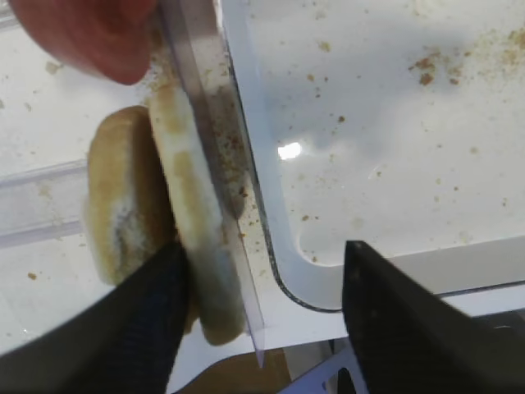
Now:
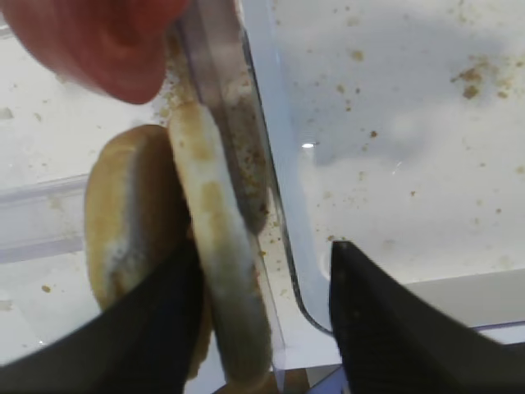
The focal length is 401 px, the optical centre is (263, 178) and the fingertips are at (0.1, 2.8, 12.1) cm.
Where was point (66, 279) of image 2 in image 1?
[53, 265]
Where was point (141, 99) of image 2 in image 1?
[129, 80]
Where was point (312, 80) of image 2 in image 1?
[284, 69]
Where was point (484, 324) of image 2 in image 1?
[447, 291]
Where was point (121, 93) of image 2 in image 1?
[111, 73]
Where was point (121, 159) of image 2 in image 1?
[120, 132]
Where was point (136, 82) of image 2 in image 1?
[124, 64]
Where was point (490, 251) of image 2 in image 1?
[450, 227]
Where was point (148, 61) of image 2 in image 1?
[134, 49]
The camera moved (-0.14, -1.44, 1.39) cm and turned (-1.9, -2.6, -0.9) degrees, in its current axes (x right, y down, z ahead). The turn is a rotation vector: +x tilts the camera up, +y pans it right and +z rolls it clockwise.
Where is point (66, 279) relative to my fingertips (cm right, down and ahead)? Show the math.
Same point in image 1: (53, 265)
Lens distortion: small
With the camera's turn undone = (53, 265) rotated by (1.9, 2.6, 0.9) degrees = (76, 246)
Shift in y = 246 - 279 = -33 px
Pixels from centre = 246 - 178 = 68 px
Depth = (focal length × move down - pixels from centre × move ahead) / shift = (401 × (-1.44) - 68 × 1.39) / (-33) = (-577.44 - 94.52) / (-33) = -671.96 / (-33) = 20.4 cm
Right of the camera = (x - centre x) × depth / focal length = (66 - 263) × 20.4 / 401 = -10.0 cm
Down from the camera = (y - centre y) × depth / focal length = (279 - 178) × 20.4 / 401 = 5.1 cm
Offset = (right, down, depth) - fingertips = (-10.0, 5.1, 20.4) - (0.1, 2.8, 12.1) = (-10.1, 2.3, 8.3) cm
Between the fingers? no
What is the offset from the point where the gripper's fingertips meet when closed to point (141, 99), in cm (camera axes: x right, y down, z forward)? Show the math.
Same point in image 1: (129, 80)
Lens distortion: small
With the camera's turn undone = (129, 80) rotated by (1.9, 2.6, 0.9) degrees = (150, 65)
Shift in y = 65 - 99 = -34 px
Pixels from centre = 65 - 178 = -113 px
Depth = (focal length × move down - pixels from centre × move ahead) / shift = (401 × (-1.44) - (-113) × 1.39) / (-34) = (-577.44 - (-157.07)) / (-34) = -420.37 / (-34) = 12.4 cm
Right of the camera = (x - centre x) × depth / focal length = (141 - 263) × 12.4 / 401 = -3.8 cm
Down from the camera = (y - centre y) × depth / focal length = (99 - 178) × 12.4 / 401 = -2.4 cm
Offset = (right, down, depth) - fingertips = (-3.8, -2.4, 12.4) - (0.1, 2.8, 12.1) = (-3.9, -5.2, 0.3) cm
Between the fingers? no
